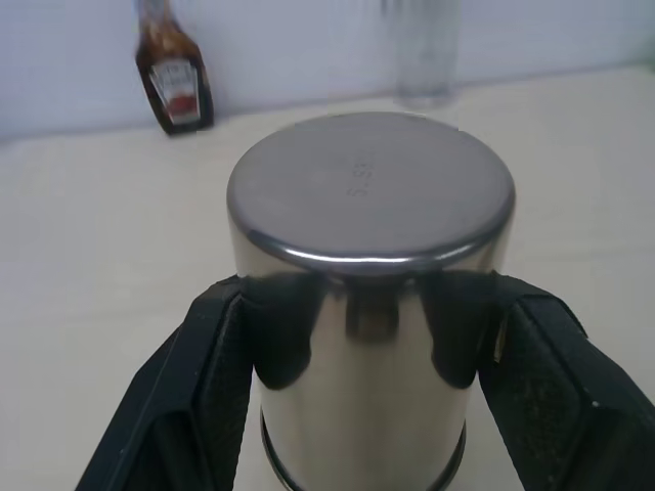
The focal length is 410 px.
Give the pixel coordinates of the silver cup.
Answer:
(368,296)

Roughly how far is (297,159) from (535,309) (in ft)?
0.179

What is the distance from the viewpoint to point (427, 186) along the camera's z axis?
7.6 centimetres

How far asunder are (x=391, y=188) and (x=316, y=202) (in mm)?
15

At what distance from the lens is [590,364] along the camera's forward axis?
61 mm

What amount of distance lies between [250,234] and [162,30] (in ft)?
1.395

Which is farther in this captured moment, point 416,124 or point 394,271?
point 416,124

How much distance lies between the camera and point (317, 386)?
0.076m

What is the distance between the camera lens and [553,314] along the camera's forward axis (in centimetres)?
7.0

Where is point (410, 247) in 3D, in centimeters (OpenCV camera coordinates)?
(1.3, 0.0, 6.4)

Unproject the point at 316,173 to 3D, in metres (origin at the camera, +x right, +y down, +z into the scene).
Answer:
(-0.002, -0.015, 0.081)

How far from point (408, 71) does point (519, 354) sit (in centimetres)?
44.7

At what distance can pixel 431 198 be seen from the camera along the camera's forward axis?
0.239ft

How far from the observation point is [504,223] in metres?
0.068

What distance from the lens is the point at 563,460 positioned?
62mm

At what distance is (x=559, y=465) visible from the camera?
0.207ft

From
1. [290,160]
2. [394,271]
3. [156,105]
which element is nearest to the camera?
[394,271]

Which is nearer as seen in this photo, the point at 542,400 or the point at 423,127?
the point at 542,400
